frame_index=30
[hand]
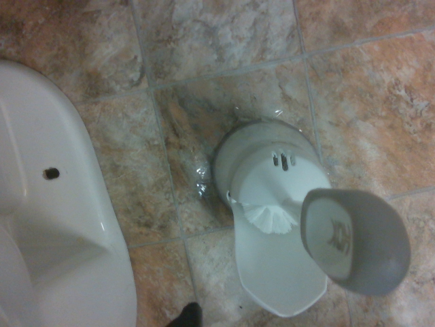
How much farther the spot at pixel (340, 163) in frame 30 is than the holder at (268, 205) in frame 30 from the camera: 18.2 centimetres.
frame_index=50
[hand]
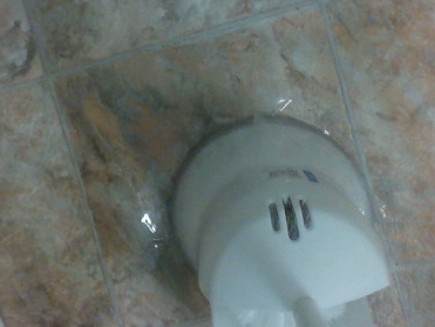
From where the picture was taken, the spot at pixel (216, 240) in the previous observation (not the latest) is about 55.4 centimetres away.
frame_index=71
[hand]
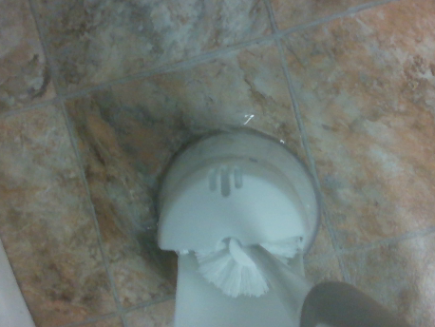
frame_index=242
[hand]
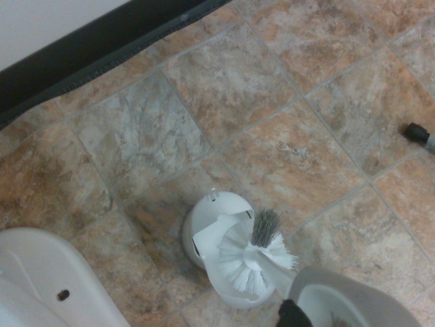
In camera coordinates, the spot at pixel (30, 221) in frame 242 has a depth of 72.6 centimetres.
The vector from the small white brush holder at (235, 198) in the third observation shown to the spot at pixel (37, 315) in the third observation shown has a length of 28.5 centimetres.
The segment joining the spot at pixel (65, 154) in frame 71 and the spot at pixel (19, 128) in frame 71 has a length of 4.6 centimetres.
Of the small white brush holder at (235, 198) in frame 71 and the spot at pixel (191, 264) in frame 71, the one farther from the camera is the spot at pixel (191, 264) in frame 71.
